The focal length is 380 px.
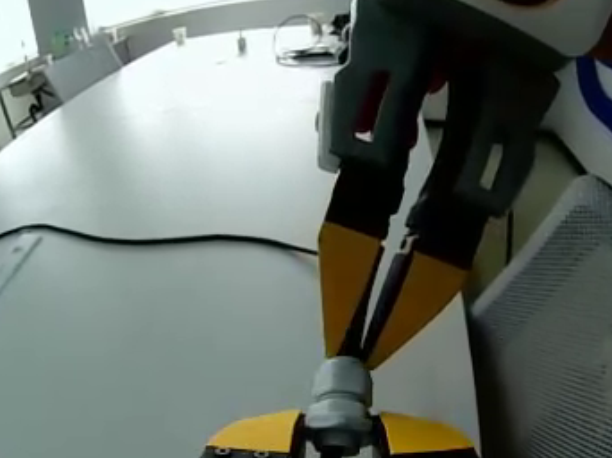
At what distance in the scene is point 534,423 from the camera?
0.21m

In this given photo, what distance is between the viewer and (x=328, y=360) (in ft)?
0.41

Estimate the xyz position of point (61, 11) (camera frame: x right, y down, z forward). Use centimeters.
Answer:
(-207.2, -181.5, 227.8)

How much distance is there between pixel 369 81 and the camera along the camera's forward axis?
0.12m

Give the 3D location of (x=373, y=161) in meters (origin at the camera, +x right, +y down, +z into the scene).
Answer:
(0.022, -0.022, 0.123)

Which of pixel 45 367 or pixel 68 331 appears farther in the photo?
pixel 68 331

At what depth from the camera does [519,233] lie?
4.822ft

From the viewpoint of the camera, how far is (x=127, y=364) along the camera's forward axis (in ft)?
1.00

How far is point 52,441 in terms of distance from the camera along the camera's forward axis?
238 millimetres

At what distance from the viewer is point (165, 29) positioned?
2.24 meters

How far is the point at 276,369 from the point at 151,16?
2722 millimetres

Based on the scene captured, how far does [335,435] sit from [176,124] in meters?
0.76

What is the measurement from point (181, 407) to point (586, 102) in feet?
7.45

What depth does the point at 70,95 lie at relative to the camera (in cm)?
123.1

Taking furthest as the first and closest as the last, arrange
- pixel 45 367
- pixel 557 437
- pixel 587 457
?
1. pixel 45 367
2. pixel 557 437
3. pixel 587 457

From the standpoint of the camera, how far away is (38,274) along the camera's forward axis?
1.353 feet

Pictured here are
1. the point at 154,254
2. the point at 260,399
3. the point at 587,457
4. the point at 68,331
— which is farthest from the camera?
the point at 154,254

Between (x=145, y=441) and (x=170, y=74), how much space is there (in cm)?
117.9

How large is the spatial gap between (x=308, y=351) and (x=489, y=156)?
0.758 ft

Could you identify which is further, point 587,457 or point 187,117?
point 187,117

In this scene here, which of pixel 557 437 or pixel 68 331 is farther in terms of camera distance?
pixel 68 331

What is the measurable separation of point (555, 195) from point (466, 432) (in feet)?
6.10

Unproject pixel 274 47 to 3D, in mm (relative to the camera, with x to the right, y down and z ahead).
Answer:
(-125, -668, 1279)
